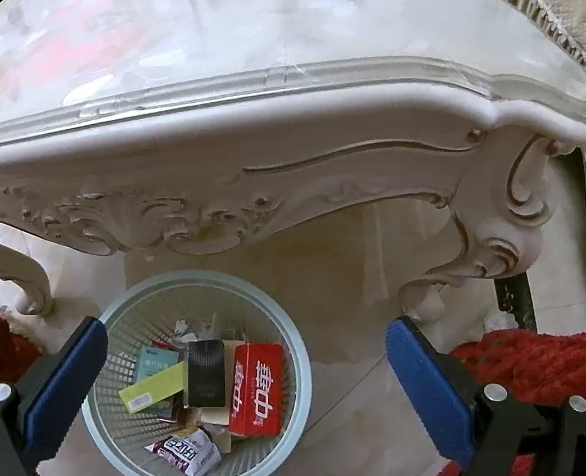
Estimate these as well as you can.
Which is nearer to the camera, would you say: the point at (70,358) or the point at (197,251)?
the point at (70,358)
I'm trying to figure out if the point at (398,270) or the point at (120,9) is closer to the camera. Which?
the point at (120,9)
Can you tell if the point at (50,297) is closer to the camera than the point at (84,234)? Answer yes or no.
no
